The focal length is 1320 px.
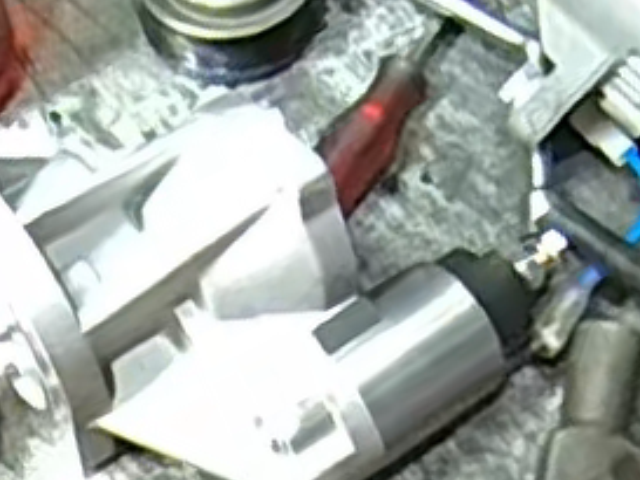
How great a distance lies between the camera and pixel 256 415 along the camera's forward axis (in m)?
0.424

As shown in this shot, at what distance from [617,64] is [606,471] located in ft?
0.450

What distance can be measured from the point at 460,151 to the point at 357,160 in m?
0.047

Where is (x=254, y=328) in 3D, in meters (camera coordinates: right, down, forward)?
(-0.021, 0.029, 0.430)

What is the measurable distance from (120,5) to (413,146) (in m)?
0.139

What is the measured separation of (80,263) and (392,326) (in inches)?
4.09

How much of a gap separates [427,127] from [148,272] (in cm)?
16.3

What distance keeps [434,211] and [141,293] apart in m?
0.148

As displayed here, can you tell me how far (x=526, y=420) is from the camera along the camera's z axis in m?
0.482

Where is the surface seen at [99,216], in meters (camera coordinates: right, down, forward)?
(-0.071, -0.008, 0.426)

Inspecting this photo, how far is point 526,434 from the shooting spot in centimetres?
47.8

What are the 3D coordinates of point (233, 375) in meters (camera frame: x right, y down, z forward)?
(-0.028, 0.044, 0.429)

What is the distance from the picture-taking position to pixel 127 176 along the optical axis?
0.431 metres

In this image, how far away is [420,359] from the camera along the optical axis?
1.429 feet

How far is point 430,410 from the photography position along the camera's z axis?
440 millimetres

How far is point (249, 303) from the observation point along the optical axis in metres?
0.428

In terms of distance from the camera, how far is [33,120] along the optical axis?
535 millimetres

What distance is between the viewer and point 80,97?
541 mm
